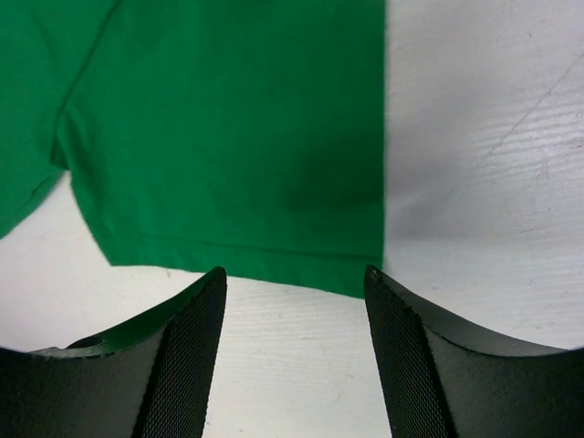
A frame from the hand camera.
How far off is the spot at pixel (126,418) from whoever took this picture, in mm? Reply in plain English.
In this image, the depth of the spot at pixel (126,418) is roughly 65 mm.
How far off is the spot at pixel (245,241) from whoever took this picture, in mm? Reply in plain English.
From the look of it, the spot at pixel (245,241) is 194 mm from the camera.
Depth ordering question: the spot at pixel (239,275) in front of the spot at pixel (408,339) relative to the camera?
no
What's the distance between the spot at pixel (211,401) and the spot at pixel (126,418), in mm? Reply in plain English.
From the spot at pixel (211,401) to the spot at pixel (126,418) it is 249 mm.
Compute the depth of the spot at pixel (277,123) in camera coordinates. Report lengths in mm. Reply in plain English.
The camera depth at the spot at pixel (277,123) is 157 mm.
